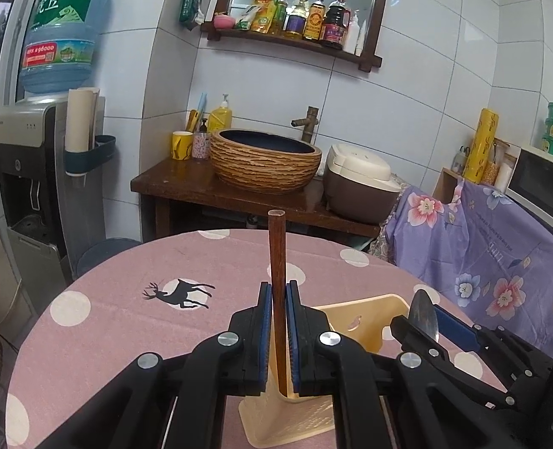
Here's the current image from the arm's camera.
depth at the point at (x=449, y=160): 1.101 m.
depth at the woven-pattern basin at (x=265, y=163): 0.712 m.
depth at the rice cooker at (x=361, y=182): 0.669 m.
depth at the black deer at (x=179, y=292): 0.368 m.
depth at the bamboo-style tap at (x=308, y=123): 0.968 m.
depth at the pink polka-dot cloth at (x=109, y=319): 0.284 m.
